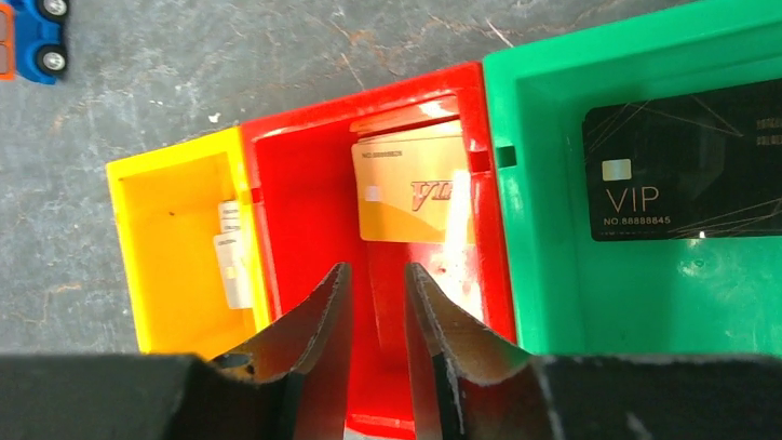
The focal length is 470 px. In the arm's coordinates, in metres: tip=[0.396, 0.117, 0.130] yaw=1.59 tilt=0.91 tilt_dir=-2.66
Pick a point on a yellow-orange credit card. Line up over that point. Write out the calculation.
Yellow-orange credit card: pixel (408, 162)
Going straight down, the gripper lands at: (487, 232)
Gap right in the image ≈ -0.037 m
Gap up in the image ≈ 0.037 m
Image right, in the arm's axes = (cos(yaw), sin(yaw)) = (cos(1.59), sin(1.59)) = (-0.019, 1.000)
Image up, in the arm's axes = (-sin(yaw), cos(yaw)) = (-1.000, -0.019)
Move = gap right · image right + gap up · image up = -0.037 · (-0.019, 1.000) + 0.037 · (-1.000, -0.019) = (-0.036, -0.038) m
Target = tip + move = (0.396, 0.117) + (-0.036, -0.038) = (0.360, 0.079) m
Length of the move = √((-0.036)² + (-0.038)²) = 0.052 m
Lined up before the move (within 0.02 m)? 0.052 ≥ 0.02, so no
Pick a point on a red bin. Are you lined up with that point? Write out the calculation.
Red bin: pixel (299, 141)
Going straight down, the gripper lands at: (487, 232)
Gap right in the image ≈ -0.073 m
Gap up in the image ≈ 0.046 m
Image right, in the arm's axes = (cos(yaw), sin(yaw)) = (cos(1.59), sin(1.59)) = (-0.019, 1.000)
Image up, in the arm's axes = (-sin(yaw), cos(yaw)) = (-1.000, -0.019)
Move = gap right · image right + gap up · image up = -0.073 · (-0.019, 1.000) + 0.046 · (-1.000, -0.019) = (-0.045, -0.074) m
Target = tip + move = (0.396, 0.117) + (-0.045, -0.074) = (0.351, 0.043) m
Length of the move = √((-0.045)² + (-0.074)²) = 0.087 m
Lined up (within 0.02 m)? 0.087 ≥ 0.02, so no
